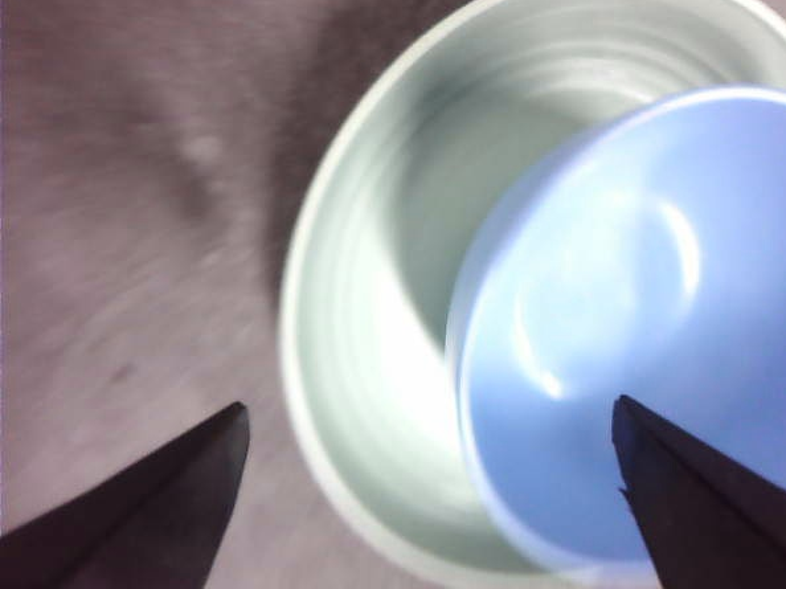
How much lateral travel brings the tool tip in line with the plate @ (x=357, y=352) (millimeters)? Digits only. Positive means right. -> -24
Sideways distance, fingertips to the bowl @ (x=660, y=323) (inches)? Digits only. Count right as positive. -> 3.1
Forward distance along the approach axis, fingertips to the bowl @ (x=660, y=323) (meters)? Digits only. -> 0.084
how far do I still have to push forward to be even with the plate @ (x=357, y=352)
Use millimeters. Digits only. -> 58
